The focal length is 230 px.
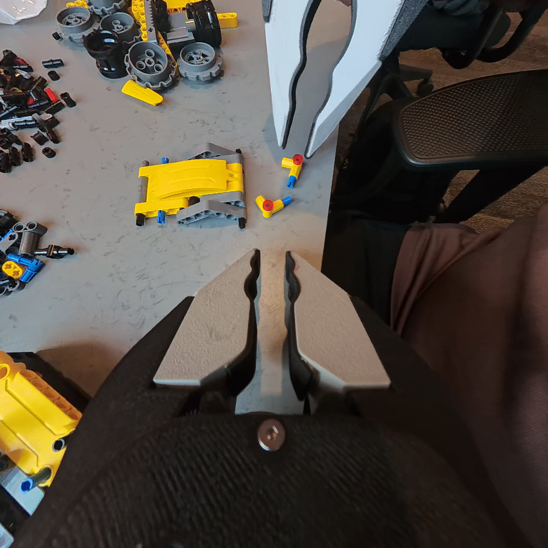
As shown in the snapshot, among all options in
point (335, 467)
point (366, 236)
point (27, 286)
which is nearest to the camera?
point (335, 467)

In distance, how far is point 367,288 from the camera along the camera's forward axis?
25.7 centimetres

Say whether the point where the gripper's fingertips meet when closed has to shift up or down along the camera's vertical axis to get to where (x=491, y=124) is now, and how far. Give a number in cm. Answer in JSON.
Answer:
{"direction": "up", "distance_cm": 11.4}

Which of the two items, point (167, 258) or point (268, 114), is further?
point (268, 114)

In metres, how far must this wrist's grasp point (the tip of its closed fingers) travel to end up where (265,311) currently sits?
0.040

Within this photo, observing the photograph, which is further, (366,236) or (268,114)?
(366,236)

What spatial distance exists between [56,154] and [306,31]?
205mm

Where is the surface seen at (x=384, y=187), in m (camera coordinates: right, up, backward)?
(0.335, 0.263, -0.697)

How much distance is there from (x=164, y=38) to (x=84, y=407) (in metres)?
0.315

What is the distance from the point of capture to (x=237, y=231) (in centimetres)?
16.9

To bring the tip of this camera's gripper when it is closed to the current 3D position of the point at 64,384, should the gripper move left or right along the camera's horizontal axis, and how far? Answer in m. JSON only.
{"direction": "left", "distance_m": 0.121}

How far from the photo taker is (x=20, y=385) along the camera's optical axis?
107 mm

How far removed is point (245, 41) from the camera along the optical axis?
0.755 ft

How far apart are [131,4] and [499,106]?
0.361 m

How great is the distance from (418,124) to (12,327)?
349 mm

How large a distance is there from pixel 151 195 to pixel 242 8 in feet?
0.800

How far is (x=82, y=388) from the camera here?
137 mm

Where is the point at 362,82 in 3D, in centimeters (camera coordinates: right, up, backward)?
(5.3, 11.3, -13.6)

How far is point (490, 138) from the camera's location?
196 mm

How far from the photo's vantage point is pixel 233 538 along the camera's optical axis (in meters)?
0.038

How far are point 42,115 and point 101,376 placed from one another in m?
0.225

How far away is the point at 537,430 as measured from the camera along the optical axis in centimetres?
12.1

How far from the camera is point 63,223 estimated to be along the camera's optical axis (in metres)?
0.168

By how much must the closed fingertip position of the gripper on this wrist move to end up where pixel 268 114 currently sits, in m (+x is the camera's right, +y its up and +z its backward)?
(-0.004, 0.125, -0.051)

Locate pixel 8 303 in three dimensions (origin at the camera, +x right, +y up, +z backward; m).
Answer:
(-0.173, -0.019, -0.150)

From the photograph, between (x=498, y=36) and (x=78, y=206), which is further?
(x=498, y=36)

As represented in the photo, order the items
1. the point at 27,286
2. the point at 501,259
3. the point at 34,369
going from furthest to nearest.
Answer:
the point at 501,259
the point at 27,286
the point at 34,369
